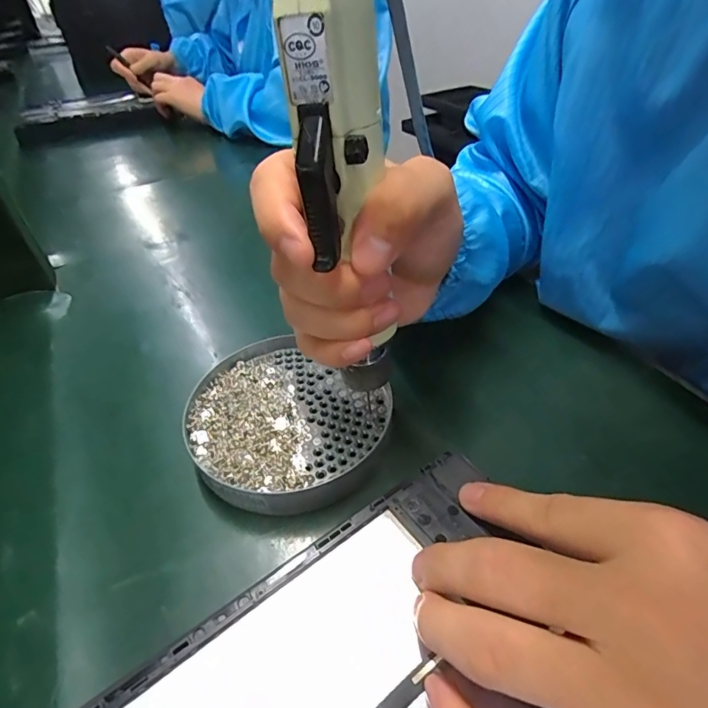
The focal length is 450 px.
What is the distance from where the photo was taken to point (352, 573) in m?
0.179

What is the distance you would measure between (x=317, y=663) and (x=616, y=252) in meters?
0.252

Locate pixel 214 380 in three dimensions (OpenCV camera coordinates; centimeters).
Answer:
(-8.4, 1.6, 27.2)

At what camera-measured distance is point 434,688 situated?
0.476ft

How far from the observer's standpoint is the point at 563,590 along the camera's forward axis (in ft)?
0.410

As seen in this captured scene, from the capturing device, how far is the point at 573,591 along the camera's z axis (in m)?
0.124

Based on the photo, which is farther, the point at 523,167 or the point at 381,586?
the point at 523,167

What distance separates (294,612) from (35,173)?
661 mm

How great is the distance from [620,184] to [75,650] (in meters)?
0.331

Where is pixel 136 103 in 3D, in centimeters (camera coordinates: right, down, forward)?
(-38.1, -43.8, 79.2)

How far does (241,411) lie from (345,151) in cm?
15.8

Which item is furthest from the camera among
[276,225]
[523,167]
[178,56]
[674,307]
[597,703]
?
[178,56]

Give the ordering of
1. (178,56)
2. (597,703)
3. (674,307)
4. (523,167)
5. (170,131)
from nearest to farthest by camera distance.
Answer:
(597,703) → (674,307) → (523,167) → (170,131) → (178,56)

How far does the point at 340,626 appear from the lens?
0.166 m

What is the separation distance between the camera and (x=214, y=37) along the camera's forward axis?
3.109 feet

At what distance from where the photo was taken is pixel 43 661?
17.8 centimetres

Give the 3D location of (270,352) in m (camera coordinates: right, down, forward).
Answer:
(-0.055, -0.001, 0.296)

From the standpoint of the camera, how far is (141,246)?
1.458 ft

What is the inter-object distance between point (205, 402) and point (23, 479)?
99 mm

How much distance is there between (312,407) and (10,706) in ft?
0.562

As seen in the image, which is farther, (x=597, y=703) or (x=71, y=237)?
(x=71, y=237)

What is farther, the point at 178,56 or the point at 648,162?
the point at 178,56

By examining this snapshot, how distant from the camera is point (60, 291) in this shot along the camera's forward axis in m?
0.380
